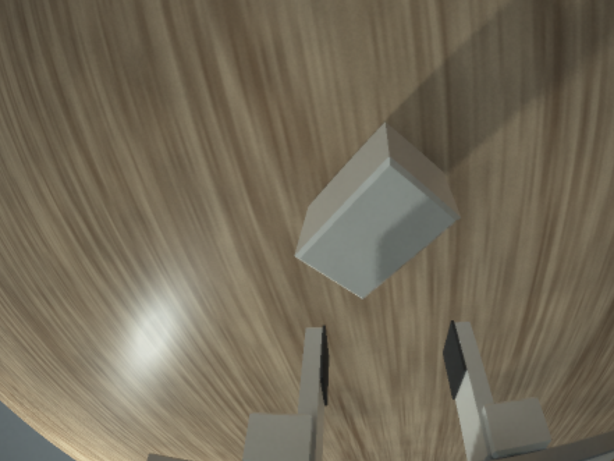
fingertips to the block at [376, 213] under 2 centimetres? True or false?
false
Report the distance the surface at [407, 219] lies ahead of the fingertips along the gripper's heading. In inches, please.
0.4 inches
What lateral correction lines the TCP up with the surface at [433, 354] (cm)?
right by 3.2 centimetres
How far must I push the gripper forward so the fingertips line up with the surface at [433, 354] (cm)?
4.1 centimetres
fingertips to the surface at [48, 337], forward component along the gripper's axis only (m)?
0.058 metres
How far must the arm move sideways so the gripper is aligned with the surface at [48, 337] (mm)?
left by 253 millimetres
